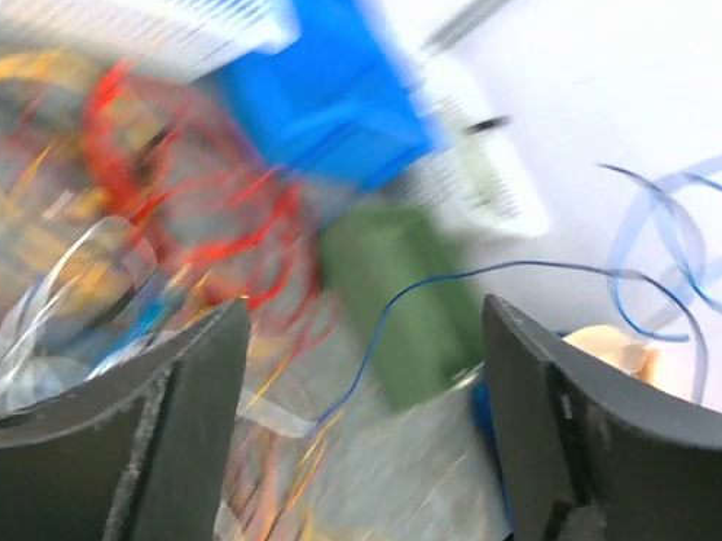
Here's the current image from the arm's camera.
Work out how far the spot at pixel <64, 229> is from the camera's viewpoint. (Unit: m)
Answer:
Its depth is about 0.377 m.
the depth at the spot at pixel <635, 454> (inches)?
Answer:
Depth: 2.5 in.
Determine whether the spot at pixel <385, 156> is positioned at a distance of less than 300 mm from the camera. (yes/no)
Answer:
No
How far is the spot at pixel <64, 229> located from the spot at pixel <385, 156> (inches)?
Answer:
Roughly 14.2 in in a straight line.
